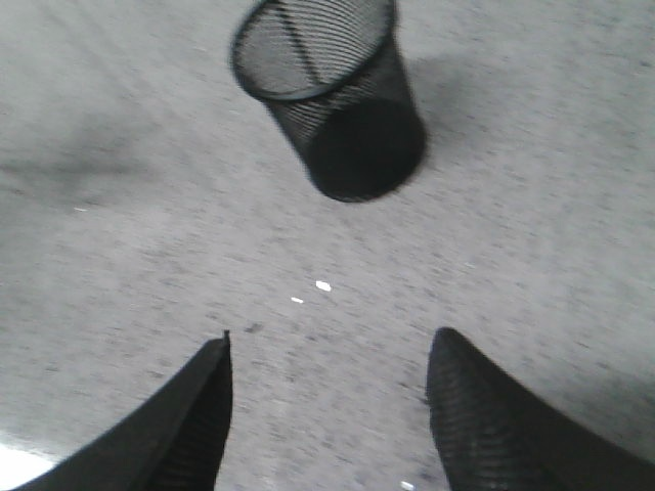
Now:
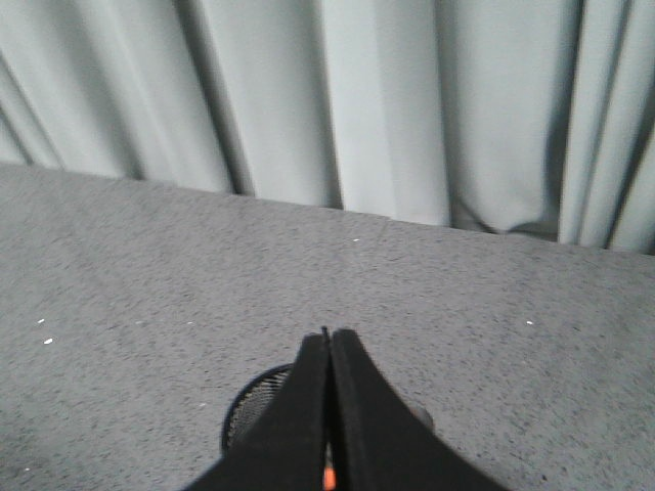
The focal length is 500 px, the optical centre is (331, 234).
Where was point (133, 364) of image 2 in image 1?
[157, 100]
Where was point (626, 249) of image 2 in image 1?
out of view
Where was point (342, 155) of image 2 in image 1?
out of view
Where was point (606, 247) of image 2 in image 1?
out of view
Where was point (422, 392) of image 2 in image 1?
[479, 29]
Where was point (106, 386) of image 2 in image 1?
[135, 124]
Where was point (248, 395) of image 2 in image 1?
[255, 26]
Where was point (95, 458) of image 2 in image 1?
[139, 182]
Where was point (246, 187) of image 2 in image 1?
out of view
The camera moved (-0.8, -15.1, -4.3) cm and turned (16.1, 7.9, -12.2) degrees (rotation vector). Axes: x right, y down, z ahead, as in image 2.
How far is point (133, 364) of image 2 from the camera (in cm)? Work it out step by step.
Same point in image 1: (157, 100)
Lens distortion: small
Without the rotation = (157, 100) rotated by (-16.1, -7.9, 12.2) degrees = (104, 198)
Parallax in y = 198 - 364 = -166 px
Pixels from centre = 198 - 234 = -36 px
Depth = (focal length * move down - pixels from centre * move ahead) / parallax = (500 * (-15.1) - (-36) * (-4.3)) / (-166) = (-7550 - 154.8) / (-166) = -7704.8 / (-166) = 46.4 cm
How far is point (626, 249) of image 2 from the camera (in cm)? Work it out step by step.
Same point in image 1: out of view, so can't triangulate
Depth ~ 52.6 cm
